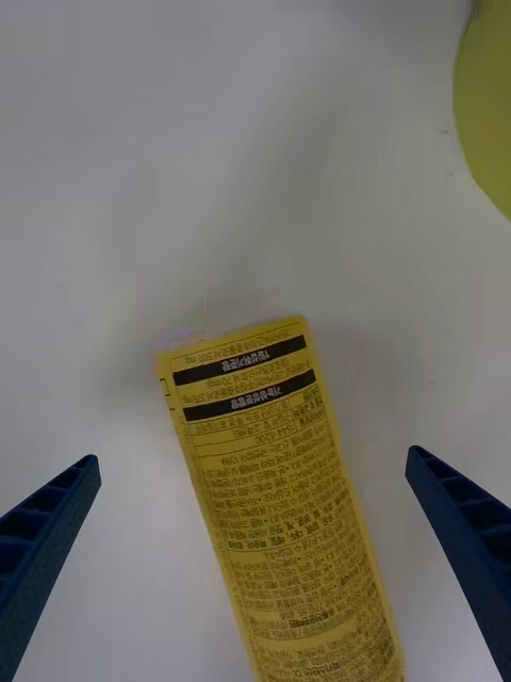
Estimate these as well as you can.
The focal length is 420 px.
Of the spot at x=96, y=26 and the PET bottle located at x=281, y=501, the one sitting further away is the spot at x=96, y=26.
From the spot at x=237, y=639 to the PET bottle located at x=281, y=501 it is 11.4 cm.
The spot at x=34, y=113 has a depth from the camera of 19.4 cm.
